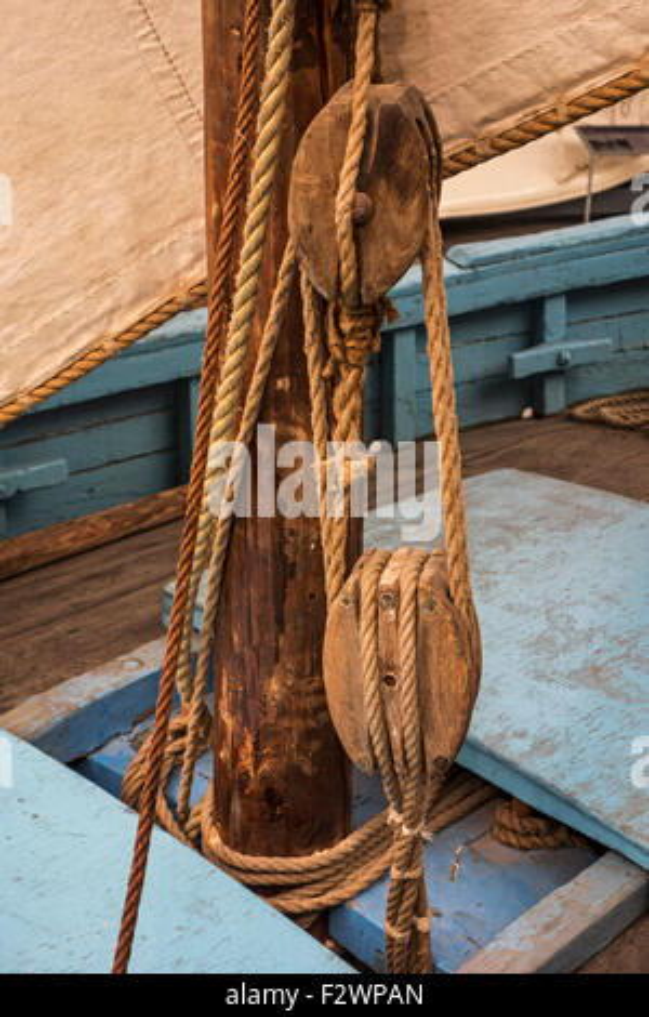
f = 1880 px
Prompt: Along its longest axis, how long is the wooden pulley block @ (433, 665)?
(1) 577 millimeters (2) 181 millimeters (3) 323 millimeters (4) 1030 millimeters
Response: 2

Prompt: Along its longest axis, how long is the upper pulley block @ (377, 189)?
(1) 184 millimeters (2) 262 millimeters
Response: 1

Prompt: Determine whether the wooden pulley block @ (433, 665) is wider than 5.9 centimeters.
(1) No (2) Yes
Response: 2

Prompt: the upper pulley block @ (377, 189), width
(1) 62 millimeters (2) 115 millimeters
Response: 2

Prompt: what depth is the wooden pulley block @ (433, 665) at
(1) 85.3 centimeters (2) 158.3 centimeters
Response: 2

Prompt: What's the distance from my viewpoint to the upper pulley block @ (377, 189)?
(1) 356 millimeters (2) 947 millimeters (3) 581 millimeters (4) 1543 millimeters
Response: 4

